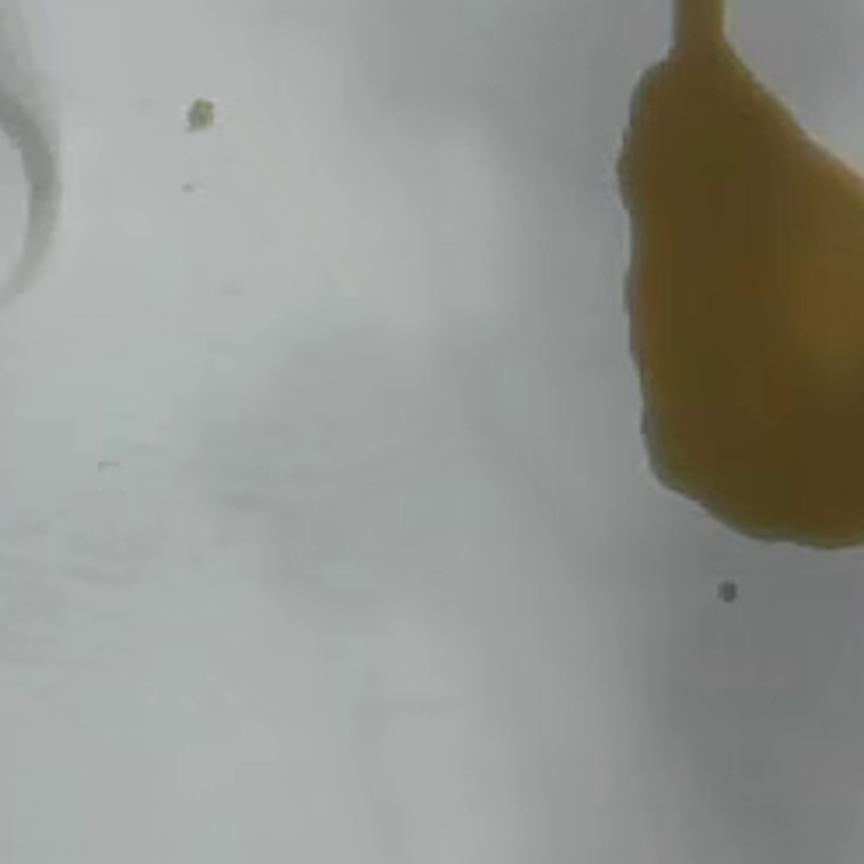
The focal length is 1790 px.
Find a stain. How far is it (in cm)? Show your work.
Location: (785, 351)
Endpoints: (741, 59), (815, 543)
Size in pixels = √((815 − 741)² + (543 − 59)²) = 490 px
Real size ≈ 9.4 cm
Distance from the camera = focal length × real size ÷ size in pixels = 1790 × 9.4 ÷ 490 = 34.3 cm
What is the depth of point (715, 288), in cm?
35.1
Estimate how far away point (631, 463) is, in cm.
36.5
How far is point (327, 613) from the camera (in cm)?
40.8
